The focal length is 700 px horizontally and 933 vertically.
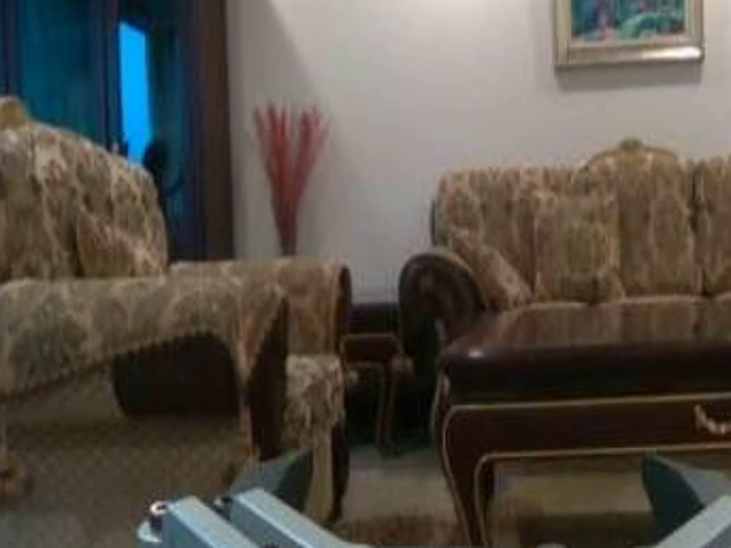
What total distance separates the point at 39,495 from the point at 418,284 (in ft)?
5.048

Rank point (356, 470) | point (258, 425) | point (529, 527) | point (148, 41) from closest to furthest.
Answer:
point (258, 425), point (529, 527), point (356, 470), point (148, 41)

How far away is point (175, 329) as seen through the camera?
1.424m

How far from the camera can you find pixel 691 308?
2.040m

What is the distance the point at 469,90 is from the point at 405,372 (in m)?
1.373

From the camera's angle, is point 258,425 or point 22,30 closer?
point 258,425

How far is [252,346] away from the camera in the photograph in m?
1.475

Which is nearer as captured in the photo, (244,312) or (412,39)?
(244,312)

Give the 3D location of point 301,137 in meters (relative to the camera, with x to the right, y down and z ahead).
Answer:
(-0.332, -0.552, 3.733)

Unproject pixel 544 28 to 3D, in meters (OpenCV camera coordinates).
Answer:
(0.959, -0.987, 3.581)

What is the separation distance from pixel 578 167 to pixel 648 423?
6.295 ft

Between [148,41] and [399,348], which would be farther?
[148,41]

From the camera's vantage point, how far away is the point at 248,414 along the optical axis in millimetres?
1584

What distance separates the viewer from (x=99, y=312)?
1.465 metres

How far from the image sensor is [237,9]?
12.710 feet

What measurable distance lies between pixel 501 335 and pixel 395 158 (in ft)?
6.466

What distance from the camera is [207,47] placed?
3613 mm

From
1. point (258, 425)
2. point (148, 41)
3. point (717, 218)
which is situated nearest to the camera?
point (258, 425)

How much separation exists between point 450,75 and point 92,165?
6.818 feet

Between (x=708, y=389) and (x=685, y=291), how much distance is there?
168.6cm

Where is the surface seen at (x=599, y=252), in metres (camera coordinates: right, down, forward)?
(1.087, -0.076, 3.100)

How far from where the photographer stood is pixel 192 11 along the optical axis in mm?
3510

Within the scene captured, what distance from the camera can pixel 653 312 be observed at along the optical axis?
2045mm
